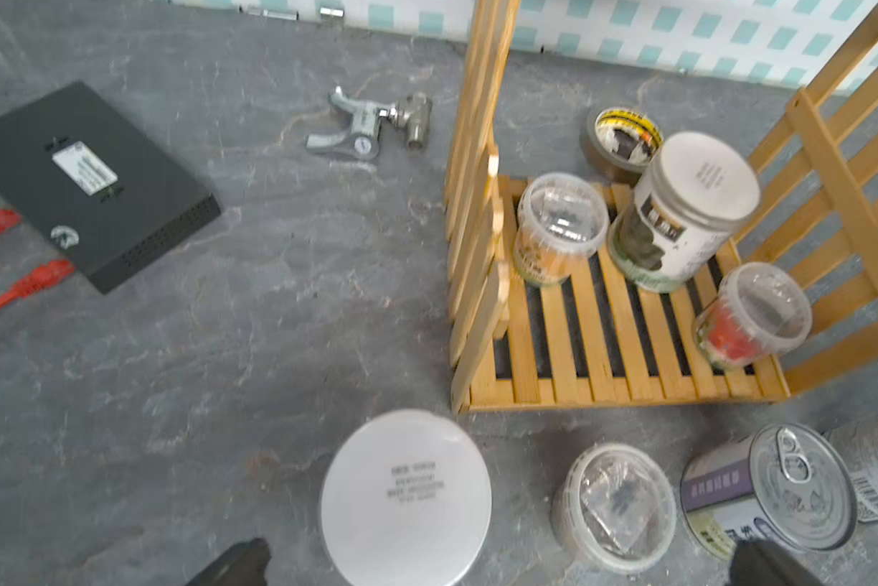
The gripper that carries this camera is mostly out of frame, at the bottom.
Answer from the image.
Teleop check — nudging the hand 2 inches forward, would it still be short of the white-lidded jar?
Yes

How should I move, left or right, to get my gripper in line with the white-lidded jar?
left

